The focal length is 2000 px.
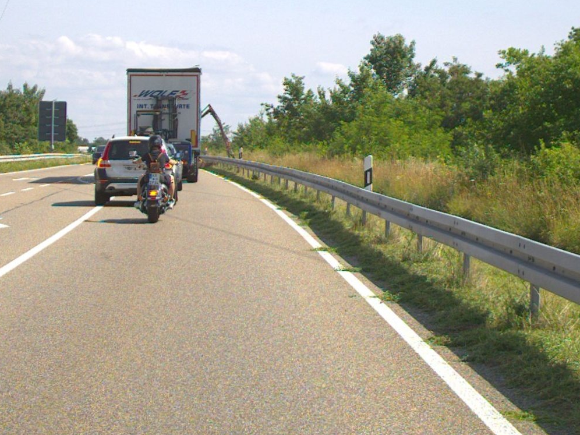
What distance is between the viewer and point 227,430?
10177 millimetres

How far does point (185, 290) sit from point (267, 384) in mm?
6875

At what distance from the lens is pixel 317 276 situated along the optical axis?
20905mm

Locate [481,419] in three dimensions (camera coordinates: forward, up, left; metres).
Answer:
(10.61, -1.06, -1.01)

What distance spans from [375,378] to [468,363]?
38.3 inches

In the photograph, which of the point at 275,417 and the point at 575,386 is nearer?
the point at 275,417

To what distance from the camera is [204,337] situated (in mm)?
14639

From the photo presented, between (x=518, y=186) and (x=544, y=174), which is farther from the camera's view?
(x=544, y=174)

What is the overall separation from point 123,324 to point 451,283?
3996mm

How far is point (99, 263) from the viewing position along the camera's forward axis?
901 inches

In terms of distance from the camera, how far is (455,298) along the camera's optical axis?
17365 mm

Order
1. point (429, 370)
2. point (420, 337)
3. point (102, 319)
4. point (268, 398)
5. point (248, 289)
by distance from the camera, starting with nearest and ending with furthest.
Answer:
1. point (268, 398)
2. point (429, 370)
3. point (420, 337)
4. point (102, 319)
5. point (248, 289)

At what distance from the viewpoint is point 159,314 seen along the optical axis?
651 inches

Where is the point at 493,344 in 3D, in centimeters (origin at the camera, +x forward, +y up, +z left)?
(1377, -86, -140)

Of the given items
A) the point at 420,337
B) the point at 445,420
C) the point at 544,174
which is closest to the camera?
the point at 445,420

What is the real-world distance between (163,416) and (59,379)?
166cm

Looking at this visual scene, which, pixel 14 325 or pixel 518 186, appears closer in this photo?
pixel 14 325

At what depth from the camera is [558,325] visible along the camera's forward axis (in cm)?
1476

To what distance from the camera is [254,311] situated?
16.9 m

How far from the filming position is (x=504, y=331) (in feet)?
47.4

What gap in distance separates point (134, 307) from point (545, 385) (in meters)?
6.06

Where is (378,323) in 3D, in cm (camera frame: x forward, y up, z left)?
(1577, -83, -69)

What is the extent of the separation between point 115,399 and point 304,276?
32.1 ft
